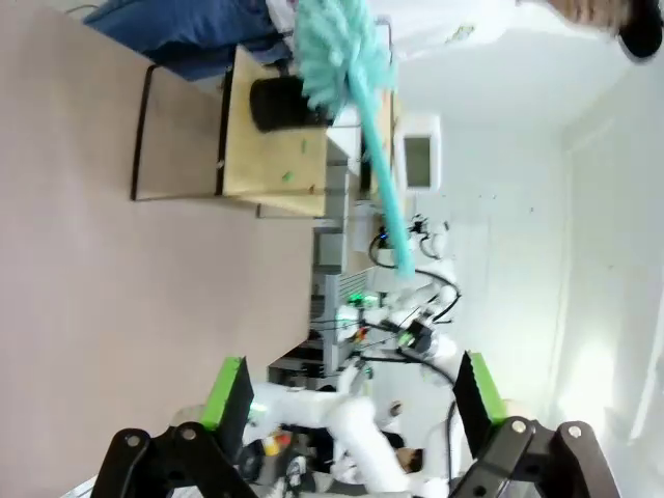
> Can you see whether the shelf at column 274, row 170 or point column 311, row 369 is farther from the camera?
point column 311, row 369
> Of point column 329, row 418 and point column 352, row 386, which one is farther from the camera?
point column 352, row 386
> At what distance from the camera does point column 449, row 442 appear? In m, please. Just the number.
1.01
> Give the range difference of point column 566, row 289 relative to point column 350, row 433. In m, please. Just the number.
2.34
> Please determine how far apart point column 566, row 289 and the shelf at column 274, row 170 are. In m, please. Just the number.
3.71
> how far point column 449, row 442 from point column 329, row 418
In m, please. Just the number.
0.38
